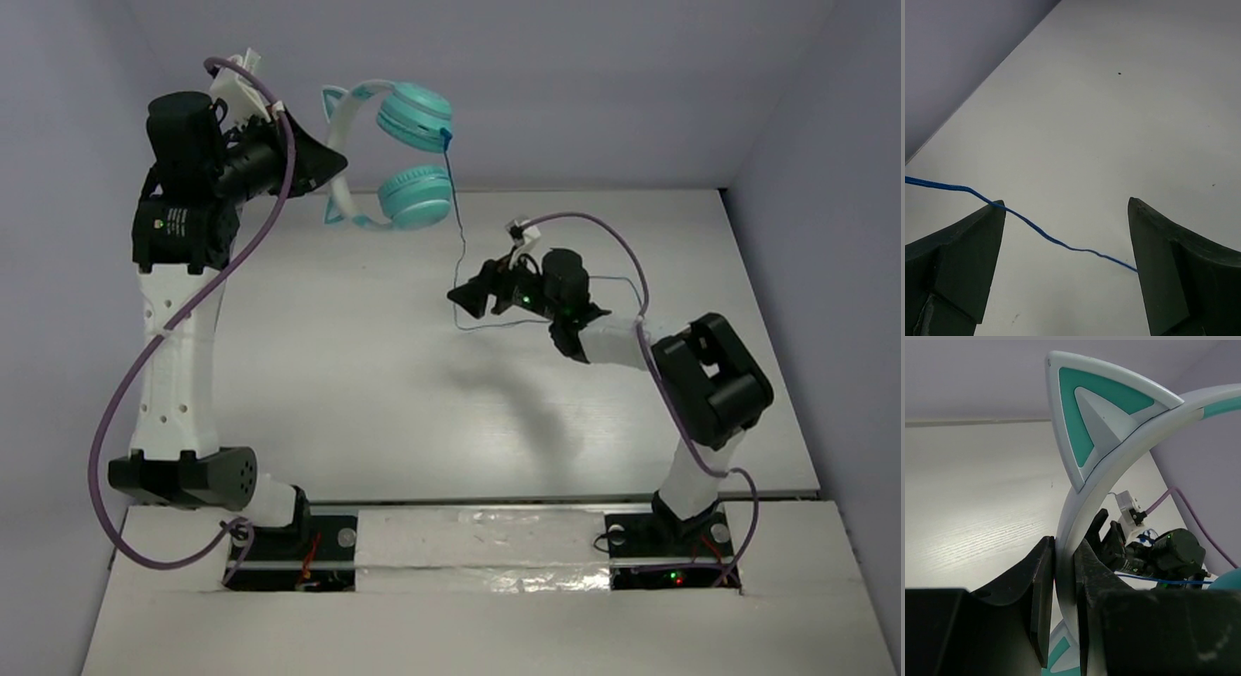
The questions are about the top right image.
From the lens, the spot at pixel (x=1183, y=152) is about 11 inches away.
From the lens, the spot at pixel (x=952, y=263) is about 3 inches away.
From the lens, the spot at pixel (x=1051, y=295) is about 11 inches away.
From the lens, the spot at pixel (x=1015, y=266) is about 13 inches away.
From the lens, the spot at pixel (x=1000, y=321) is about 12 inches away.
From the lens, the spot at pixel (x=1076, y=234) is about 12 inches away.
